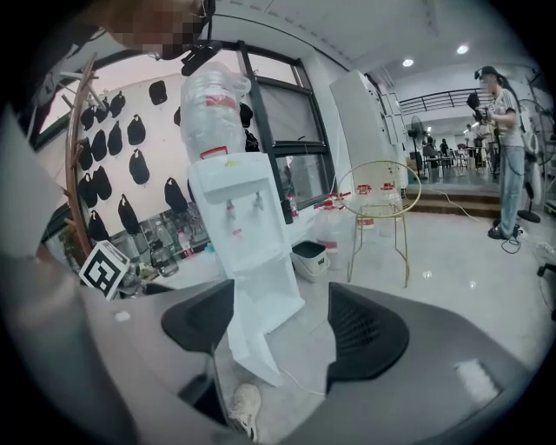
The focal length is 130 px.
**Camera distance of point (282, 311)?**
0.646 meters

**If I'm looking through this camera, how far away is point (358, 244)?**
1.097 meters

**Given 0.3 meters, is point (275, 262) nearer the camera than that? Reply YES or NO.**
NO

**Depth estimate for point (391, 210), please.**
0.731 meters

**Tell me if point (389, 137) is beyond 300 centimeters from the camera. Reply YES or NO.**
NO

